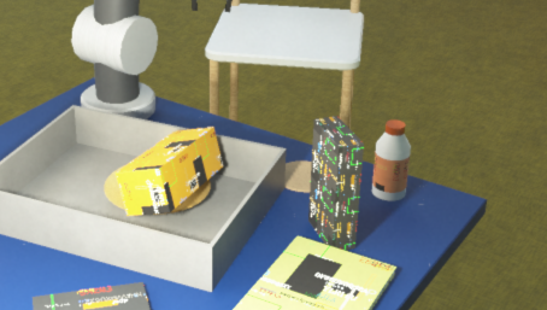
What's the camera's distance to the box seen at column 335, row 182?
Depth: 4 ft.
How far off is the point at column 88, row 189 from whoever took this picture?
Approximately 5 ft.
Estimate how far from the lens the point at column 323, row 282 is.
Somewhere near 4 ft.
